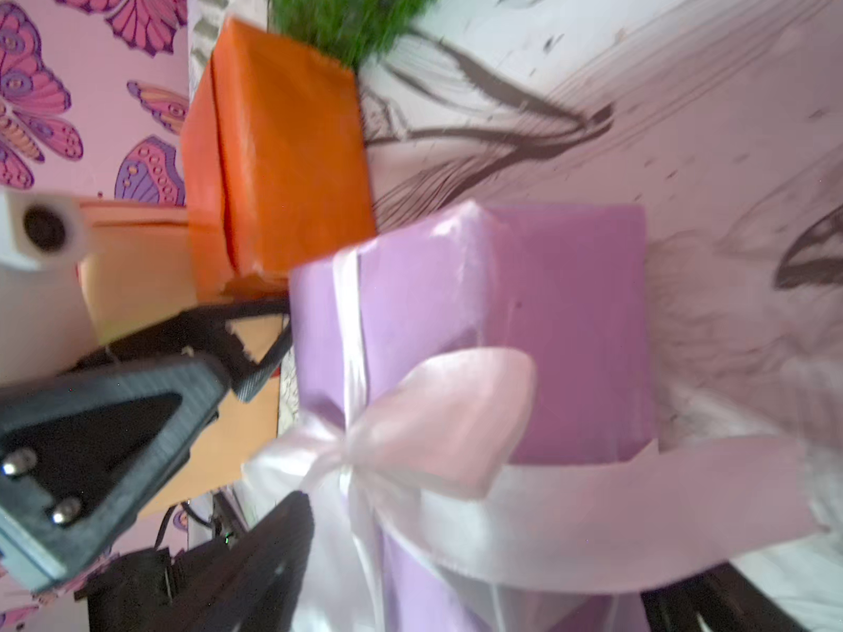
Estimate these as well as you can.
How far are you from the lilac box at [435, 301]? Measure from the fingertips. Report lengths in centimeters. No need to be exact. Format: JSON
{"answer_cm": 5}
